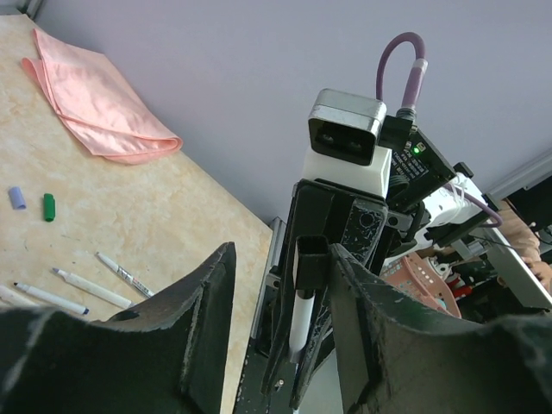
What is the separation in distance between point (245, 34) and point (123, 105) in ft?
0.991

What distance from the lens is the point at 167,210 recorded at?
640 millimetres

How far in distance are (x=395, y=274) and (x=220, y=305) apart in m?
0.943

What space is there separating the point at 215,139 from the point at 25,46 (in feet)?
1.317

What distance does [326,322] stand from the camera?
0.655ft

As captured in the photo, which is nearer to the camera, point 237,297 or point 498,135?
point 237,297

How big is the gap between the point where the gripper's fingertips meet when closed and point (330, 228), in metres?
0.067

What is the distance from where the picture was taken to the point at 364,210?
201mm

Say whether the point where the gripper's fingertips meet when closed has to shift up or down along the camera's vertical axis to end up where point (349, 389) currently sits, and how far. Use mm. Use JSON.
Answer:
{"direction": "down", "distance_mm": 33}

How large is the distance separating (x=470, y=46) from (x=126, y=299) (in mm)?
772

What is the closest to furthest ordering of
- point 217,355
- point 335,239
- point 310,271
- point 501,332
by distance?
1. point 501,332
2. point 217,355
3. point 310,271
4. point 335,239

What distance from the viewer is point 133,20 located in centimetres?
71.5

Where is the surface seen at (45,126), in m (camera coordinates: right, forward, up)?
(-0.385, 0.545, 0.133)

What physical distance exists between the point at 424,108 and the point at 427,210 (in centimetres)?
44.8

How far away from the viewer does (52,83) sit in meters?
0.601

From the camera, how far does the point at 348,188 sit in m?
0.211

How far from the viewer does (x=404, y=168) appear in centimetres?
27.1

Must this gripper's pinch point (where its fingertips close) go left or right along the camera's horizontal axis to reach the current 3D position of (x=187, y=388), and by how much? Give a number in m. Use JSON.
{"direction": "left", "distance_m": 0.022}

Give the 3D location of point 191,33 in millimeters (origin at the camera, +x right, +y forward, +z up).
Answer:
(-192, 716, 374)

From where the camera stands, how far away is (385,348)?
0.203ft

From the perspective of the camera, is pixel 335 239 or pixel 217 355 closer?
pixel 217 355

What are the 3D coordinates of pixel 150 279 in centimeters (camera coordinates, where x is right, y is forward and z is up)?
(-20.3, 52.5, -11.2)

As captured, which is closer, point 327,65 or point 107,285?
point 107,285

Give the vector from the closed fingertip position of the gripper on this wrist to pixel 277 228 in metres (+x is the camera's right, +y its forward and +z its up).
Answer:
(-0.010, 0.752, -0.038)

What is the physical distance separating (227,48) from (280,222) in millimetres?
453

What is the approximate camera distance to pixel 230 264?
0.130m

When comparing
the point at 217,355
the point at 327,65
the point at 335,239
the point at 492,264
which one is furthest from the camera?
the point at 492,264
